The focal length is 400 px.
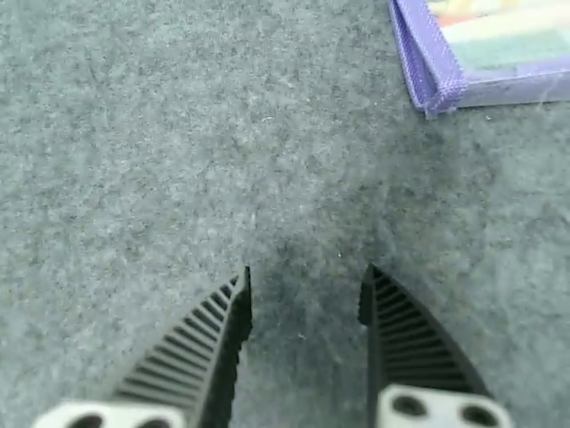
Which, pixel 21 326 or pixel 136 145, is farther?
pixel 136 145

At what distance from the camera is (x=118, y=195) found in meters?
0.172

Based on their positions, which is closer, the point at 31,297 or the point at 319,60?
the point at 31,297

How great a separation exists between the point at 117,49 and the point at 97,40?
0.038 ft

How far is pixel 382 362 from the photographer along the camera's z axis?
89mm

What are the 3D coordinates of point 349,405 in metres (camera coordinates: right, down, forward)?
(0.023, 0.067, 0.143)

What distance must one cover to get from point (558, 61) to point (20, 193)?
0.239m

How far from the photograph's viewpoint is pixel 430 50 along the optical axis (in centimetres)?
15.5

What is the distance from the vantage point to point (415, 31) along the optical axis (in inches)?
6.34

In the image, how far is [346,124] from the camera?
0.584 ft

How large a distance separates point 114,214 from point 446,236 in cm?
13.6

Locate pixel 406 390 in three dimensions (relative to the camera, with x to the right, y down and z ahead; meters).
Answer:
(0.023, 0.033, 0.076)

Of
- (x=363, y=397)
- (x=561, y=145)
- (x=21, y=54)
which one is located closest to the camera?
(x=363, y=397)

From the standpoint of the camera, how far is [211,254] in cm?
16.2

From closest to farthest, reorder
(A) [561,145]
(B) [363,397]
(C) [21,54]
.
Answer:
1. (B) [363,397]
2. (A) [561,145]
3. (C) [21,54]

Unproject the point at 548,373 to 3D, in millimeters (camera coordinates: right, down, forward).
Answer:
(95, 57, 143)

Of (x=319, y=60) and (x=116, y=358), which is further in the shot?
(x=319, y=60)

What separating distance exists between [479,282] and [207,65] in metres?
0.151

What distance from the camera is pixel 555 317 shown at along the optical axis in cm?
14.9

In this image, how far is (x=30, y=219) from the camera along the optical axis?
0.557 ft

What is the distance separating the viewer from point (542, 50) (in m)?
0.177

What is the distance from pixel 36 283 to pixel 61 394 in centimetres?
4.4

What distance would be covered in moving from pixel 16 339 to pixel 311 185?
0.427ft
